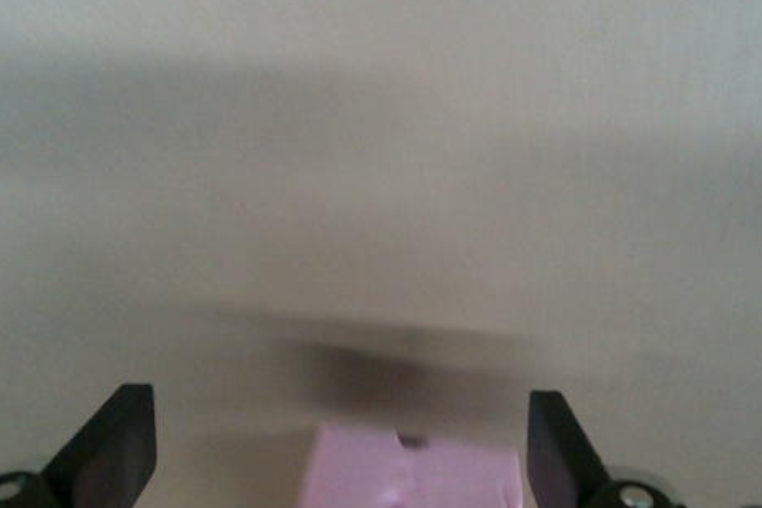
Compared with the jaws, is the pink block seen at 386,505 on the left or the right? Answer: right
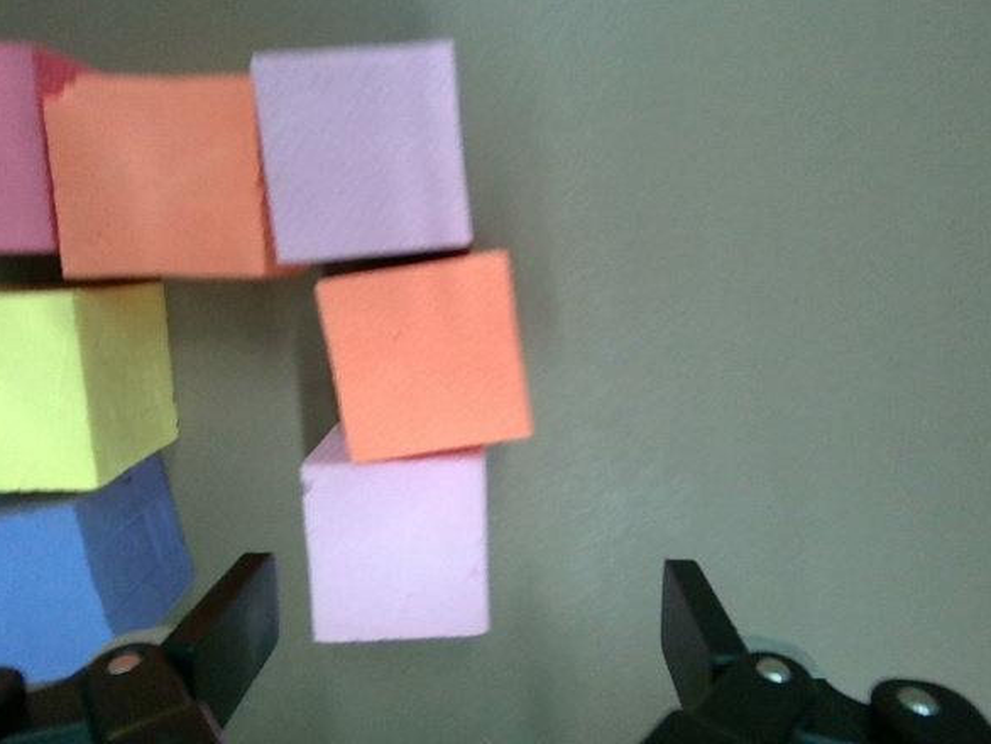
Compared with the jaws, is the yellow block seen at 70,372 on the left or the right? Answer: left
